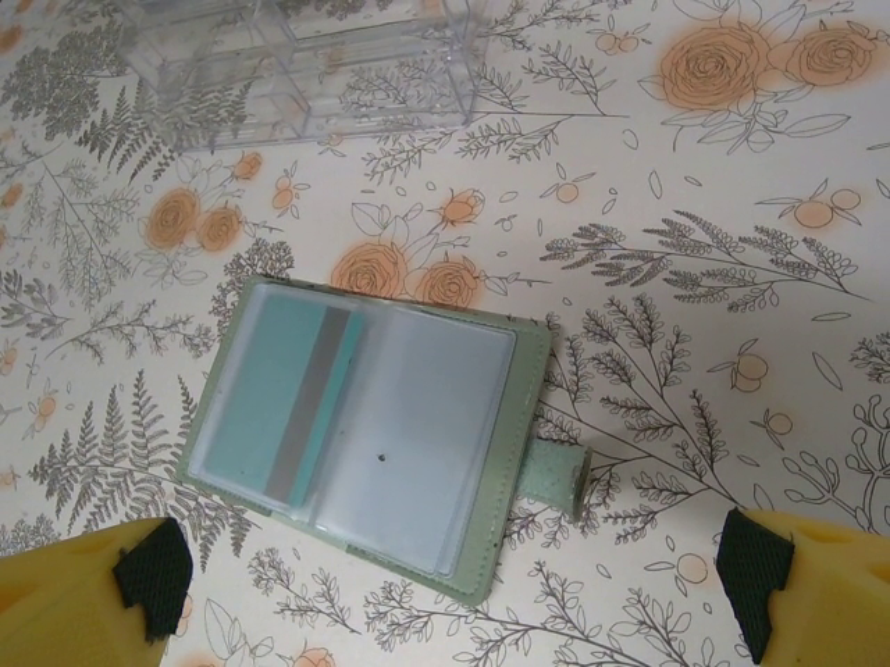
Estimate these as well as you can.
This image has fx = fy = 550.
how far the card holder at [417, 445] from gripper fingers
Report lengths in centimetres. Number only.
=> 12.0
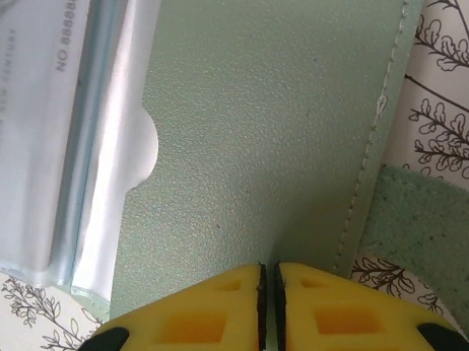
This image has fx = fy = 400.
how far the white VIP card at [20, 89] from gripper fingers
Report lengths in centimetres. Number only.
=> 8.6
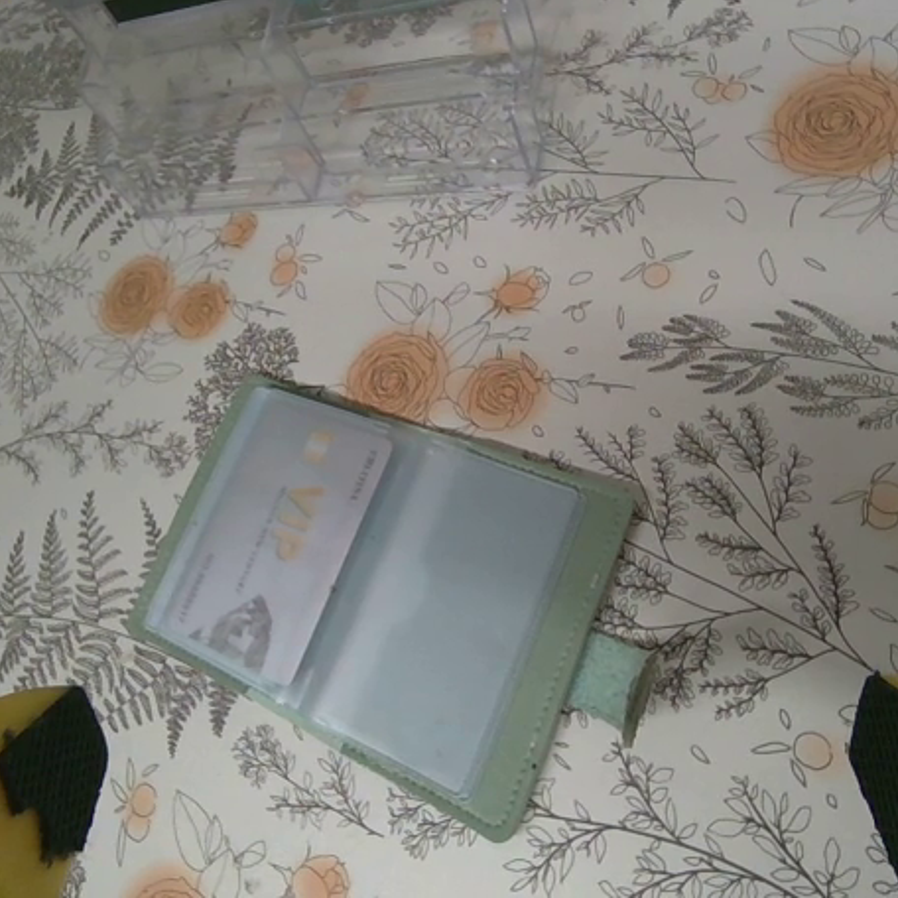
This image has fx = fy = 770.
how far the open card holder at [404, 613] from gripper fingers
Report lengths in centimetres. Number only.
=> 14.9
